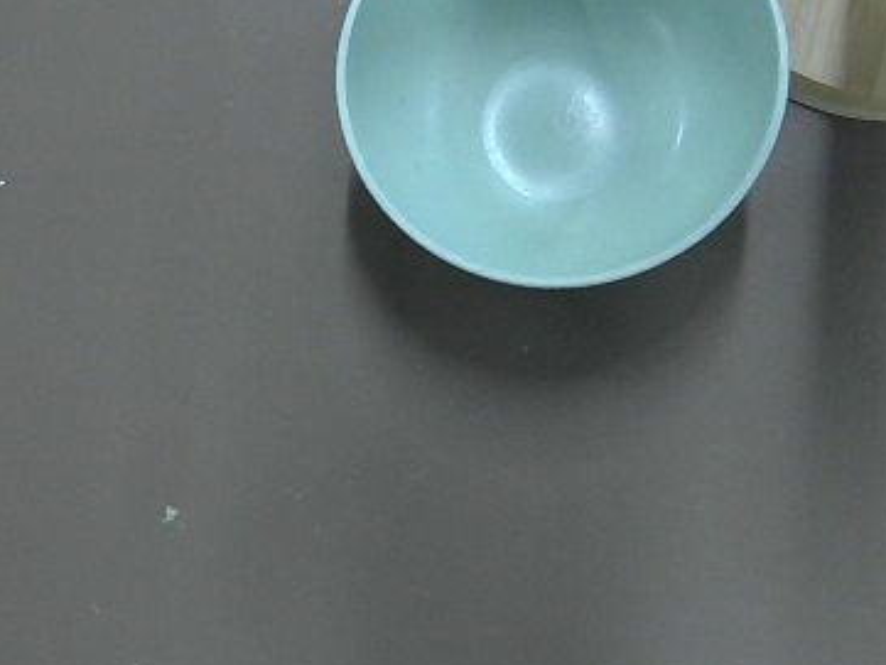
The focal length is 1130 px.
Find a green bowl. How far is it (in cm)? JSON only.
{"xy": [563, 55], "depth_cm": 38.9}
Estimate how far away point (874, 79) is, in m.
0.375
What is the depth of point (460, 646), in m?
0.372
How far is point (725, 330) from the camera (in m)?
0.378
